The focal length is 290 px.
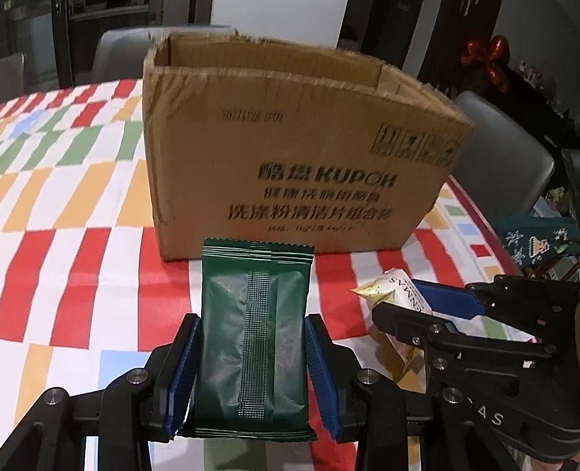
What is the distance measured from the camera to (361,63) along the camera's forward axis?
0.270 meters

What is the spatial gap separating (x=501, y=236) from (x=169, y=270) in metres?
0.677

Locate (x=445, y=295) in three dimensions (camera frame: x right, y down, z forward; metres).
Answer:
(0.100, 0.036, 0.166)

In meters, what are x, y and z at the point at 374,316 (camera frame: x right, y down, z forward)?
(0.053, 0.049, 0.169)

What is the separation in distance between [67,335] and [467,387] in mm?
238

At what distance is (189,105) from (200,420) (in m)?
0.142

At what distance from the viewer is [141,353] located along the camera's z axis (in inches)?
6.55

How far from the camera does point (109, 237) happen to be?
0.223 metres

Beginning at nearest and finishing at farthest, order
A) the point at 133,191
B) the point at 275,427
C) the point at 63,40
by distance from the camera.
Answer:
the point at 275,427, the point at 133,191, the point at 63,40

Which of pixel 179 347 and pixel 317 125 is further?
pixel 317 125

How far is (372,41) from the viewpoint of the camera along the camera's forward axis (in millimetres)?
2728

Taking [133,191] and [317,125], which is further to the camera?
[133,191]

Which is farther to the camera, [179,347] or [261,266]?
[261,266]

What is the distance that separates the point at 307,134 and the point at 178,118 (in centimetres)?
7.2

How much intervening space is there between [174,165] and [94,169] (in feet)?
0.673

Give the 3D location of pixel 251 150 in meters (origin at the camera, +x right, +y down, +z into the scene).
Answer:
(-0.021, -0.049, 0.162)

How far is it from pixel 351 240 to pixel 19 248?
311mm

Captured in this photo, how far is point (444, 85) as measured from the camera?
211.8cm

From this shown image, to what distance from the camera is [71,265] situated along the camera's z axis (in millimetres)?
193

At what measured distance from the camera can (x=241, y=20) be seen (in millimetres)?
1022

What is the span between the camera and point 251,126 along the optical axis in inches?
5.90

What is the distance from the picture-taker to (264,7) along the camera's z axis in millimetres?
996

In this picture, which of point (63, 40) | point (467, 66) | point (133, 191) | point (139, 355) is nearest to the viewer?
point (139, 355)
